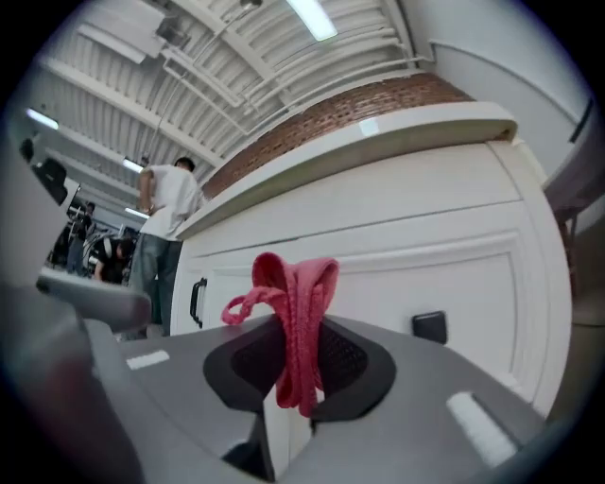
### Please tell me whether the point at (357, 159) or the point at (197, 318) is farther from the camera.
point at (197, 318)

### Please tell me whether the cloth at (294, 312) or the point at (196, 222) is farther from the camera.
point at (196, 222)

### Please tell me whether the point at (233, 146) or the point at (204, 259) is farther from the camera.
point at (233, 146)

### How far back from the lens is the point at (360, 329)? I need it in centimetres. Digits only.
6.9

